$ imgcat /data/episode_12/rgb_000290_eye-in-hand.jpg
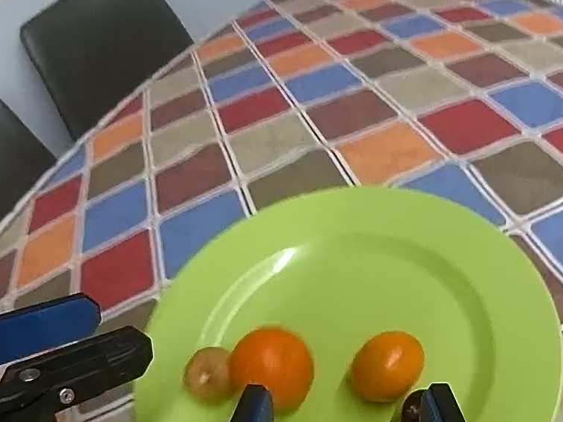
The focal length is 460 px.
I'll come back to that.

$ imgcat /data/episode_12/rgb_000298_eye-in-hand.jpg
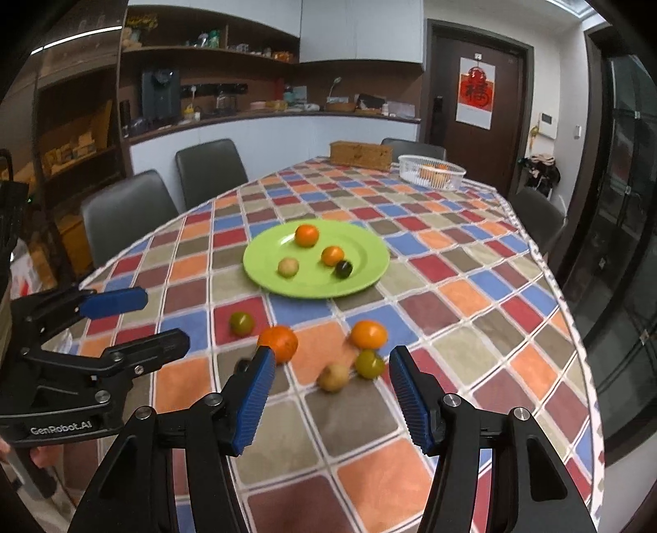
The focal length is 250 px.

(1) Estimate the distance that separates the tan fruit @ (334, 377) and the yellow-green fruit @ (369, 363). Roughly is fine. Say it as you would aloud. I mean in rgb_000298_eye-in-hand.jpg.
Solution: four centimetres
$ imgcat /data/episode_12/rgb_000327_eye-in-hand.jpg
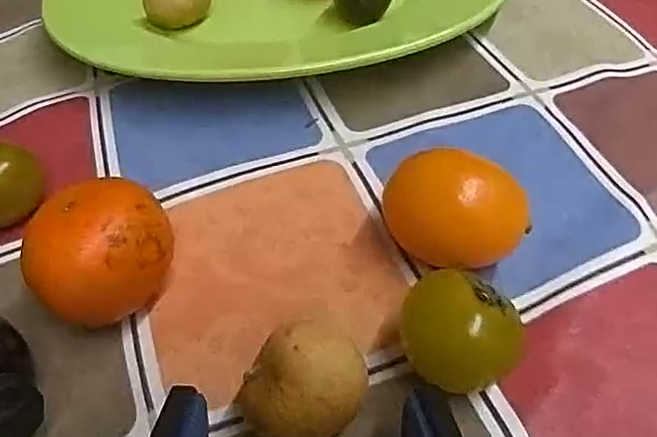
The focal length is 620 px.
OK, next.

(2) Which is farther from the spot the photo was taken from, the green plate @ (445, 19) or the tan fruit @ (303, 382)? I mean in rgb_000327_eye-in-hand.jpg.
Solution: the green plate
